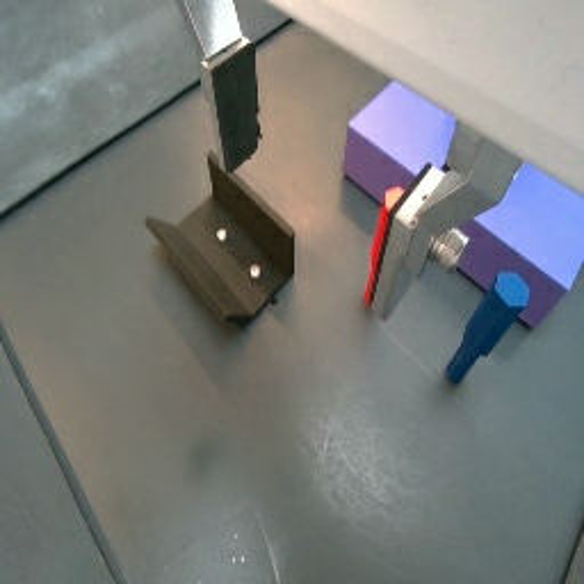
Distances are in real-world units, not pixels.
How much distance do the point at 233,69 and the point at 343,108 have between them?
360 mm

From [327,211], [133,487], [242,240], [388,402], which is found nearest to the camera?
[133,487]

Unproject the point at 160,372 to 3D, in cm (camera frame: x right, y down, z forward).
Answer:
(-11.1, 5.4, 31.6)

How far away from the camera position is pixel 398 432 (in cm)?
29.4

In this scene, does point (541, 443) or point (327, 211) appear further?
point (327, 211)

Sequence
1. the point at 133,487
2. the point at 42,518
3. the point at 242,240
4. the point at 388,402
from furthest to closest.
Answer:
the point at 242,240, the point at 388,402, the point at 133,487, the point at 42,518

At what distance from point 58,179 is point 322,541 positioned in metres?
0.415

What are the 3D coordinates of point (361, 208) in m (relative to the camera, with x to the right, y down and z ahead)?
(0.085, -0.070, 0.399)

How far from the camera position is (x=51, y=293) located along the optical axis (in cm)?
35.2

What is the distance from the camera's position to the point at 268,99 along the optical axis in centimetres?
48.4

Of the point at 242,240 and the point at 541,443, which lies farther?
the point at 242,240

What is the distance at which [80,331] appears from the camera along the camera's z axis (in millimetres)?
334

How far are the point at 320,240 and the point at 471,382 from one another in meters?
0.175

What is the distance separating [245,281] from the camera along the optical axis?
0.350 meters

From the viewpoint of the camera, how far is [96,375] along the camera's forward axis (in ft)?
1.037

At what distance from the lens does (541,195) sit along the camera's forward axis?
1.088 ft

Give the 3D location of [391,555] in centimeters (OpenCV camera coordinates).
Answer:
(7.7, 14.4, 25.6)

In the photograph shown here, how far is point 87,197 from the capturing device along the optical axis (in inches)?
16.05

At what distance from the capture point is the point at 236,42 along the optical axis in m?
0.149

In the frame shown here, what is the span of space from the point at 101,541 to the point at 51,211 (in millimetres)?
280

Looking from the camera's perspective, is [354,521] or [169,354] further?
[169,354]

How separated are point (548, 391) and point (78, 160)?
0.531 meters

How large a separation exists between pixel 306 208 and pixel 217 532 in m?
0.256
